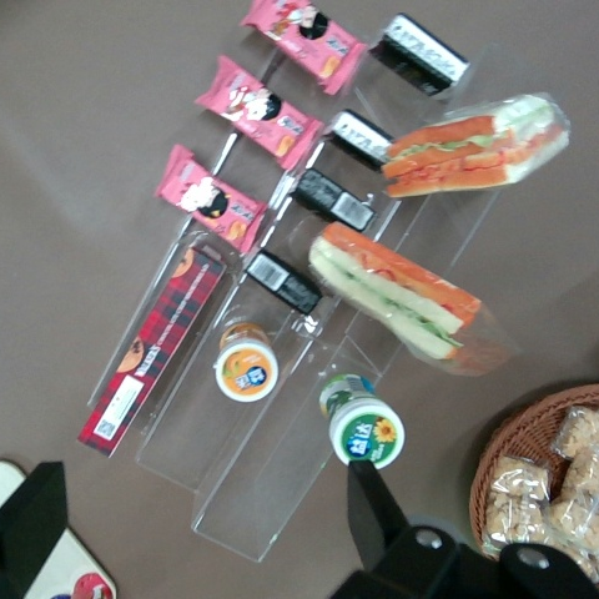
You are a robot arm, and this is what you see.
Operator: To bring the sandwich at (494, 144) and the gripper together by moving only the gripper, which way should it go in the camera view: left or right?
Robot: Right.
Operator: To extend this photo's scene beyond the sandwich, continuing away from the gripper, should I add canvas on the right or left edge?
Robot: Right.
